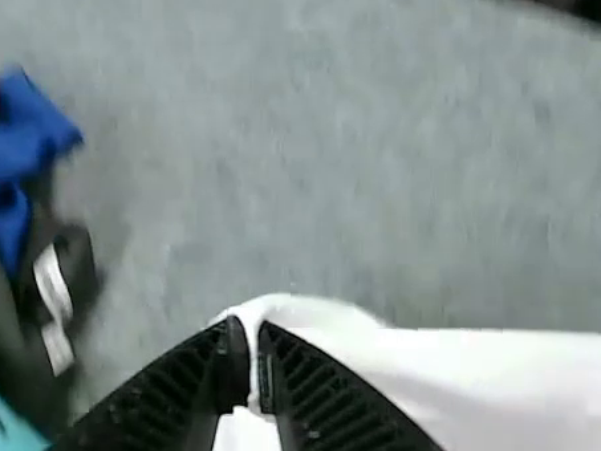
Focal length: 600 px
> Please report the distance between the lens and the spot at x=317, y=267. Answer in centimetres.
About 27.5 cm
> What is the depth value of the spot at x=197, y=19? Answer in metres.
About 0.317 m
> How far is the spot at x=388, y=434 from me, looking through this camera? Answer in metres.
About 0.093 m
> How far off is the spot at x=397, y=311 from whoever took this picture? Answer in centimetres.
About 27.1 cm
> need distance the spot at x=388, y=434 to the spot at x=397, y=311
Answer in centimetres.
About 18.1 cm
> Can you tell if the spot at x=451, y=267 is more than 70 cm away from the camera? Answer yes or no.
No
